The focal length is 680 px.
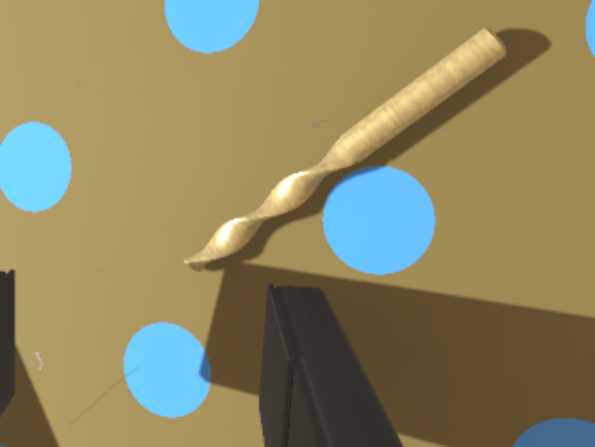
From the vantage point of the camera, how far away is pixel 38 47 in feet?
0.450

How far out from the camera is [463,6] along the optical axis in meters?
0.118

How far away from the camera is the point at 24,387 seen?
5.67 inches

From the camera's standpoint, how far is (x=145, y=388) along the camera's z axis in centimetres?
13.7

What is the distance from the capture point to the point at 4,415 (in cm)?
14.6

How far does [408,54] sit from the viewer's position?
12.1 centimetres

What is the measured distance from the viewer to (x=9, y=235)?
5.60 inches

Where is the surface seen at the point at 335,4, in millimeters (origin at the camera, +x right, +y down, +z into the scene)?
(6, -39, 123)

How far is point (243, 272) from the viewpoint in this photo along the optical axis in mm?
130

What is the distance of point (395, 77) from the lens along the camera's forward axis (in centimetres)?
12.2

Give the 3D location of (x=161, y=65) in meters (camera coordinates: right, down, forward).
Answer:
(-0.027, -0.031, 0.131)
